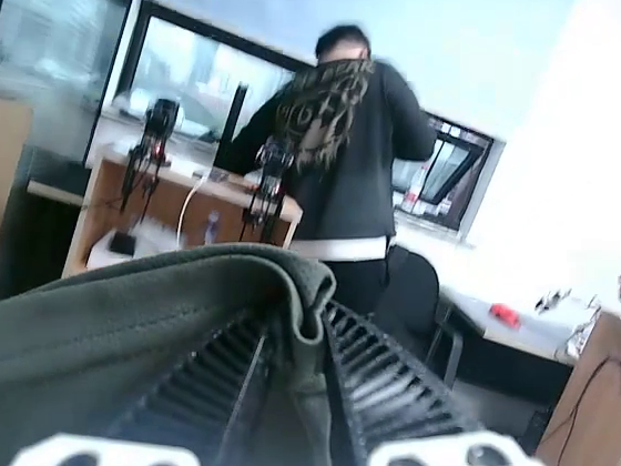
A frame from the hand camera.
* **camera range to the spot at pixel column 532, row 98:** 8.4 feet
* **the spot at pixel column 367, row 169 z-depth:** 4.9 feet
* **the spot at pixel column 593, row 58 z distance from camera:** 8.3 feet
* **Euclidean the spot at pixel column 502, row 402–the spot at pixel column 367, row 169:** 4.6 feet
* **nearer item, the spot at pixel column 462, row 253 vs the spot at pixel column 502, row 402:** The spot at pixel column 502, row 402
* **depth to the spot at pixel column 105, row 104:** 8.0 feet
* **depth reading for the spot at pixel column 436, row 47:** 8.0 feet
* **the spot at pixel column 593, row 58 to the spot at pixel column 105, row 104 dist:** 8.0 feet
